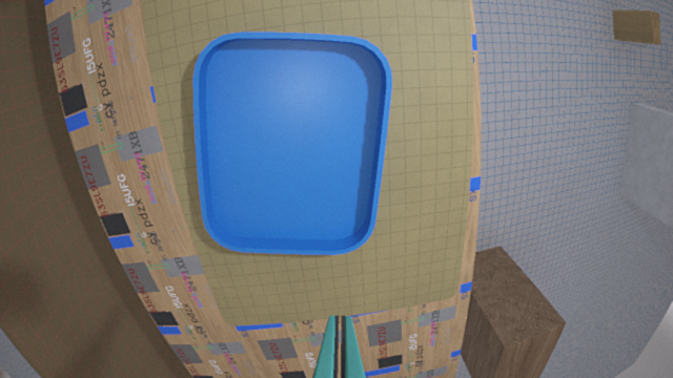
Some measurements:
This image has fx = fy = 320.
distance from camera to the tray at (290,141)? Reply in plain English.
Somewhere near 13.5 inches.
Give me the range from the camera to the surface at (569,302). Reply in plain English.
76.8 inches.
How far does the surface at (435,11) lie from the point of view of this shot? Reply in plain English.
It's about 11.8 inches away.
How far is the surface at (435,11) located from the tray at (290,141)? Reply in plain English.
Roughly 8.5 inches in a straight line.
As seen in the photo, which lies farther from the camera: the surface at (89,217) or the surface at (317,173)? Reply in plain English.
That would be the surface at (89,217).
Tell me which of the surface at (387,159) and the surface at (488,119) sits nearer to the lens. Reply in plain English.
Going with the surface at (387,159).
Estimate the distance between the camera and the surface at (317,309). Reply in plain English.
It's about 17.5 inches away.
